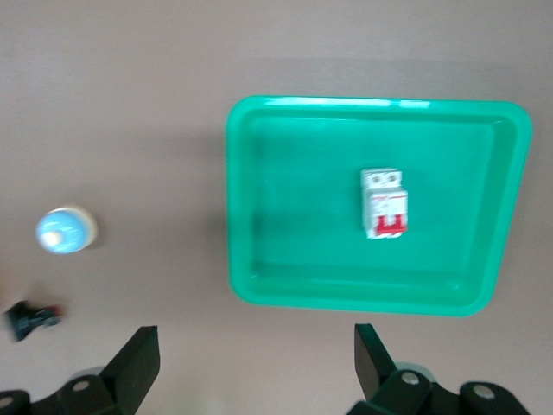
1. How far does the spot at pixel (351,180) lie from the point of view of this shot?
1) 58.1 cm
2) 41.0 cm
2
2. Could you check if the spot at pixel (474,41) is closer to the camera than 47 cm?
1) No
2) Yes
2
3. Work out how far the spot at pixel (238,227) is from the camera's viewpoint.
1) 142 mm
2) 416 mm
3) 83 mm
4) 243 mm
2
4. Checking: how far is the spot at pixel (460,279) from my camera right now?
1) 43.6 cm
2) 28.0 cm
1
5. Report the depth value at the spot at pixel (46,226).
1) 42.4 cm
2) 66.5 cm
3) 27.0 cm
1
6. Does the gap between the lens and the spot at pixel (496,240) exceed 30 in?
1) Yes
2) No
2
